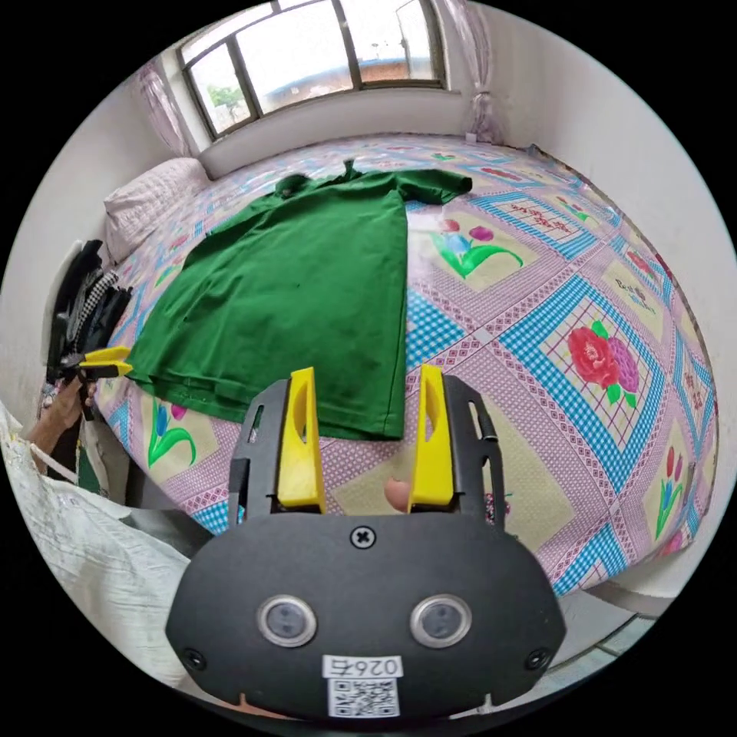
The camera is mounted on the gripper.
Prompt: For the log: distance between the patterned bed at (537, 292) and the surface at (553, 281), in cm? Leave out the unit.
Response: 4.9

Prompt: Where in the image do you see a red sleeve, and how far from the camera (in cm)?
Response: No red sleeve in view.

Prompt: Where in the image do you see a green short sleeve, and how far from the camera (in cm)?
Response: (299, 284), 26.0 centimetres

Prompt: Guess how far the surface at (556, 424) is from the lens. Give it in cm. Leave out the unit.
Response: 16.4

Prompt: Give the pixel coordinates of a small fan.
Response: Not in view.

